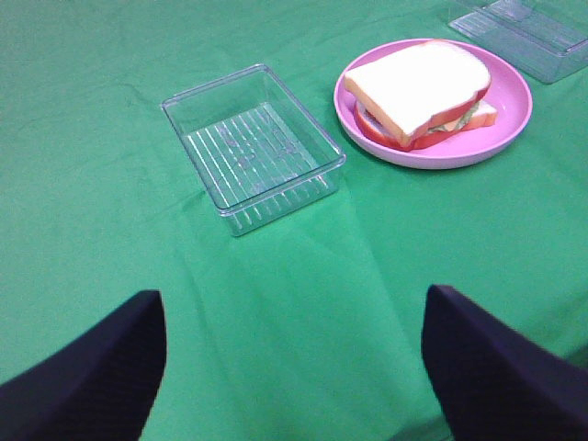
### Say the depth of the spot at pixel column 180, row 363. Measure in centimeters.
36.7

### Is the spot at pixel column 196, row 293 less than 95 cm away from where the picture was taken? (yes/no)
Yes

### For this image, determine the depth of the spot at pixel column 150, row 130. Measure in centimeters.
55.8

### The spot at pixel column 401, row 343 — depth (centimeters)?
36.2

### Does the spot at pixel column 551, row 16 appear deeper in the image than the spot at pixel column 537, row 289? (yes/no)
Yes

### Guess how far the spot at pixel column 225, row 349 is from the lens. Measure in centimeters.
37.1

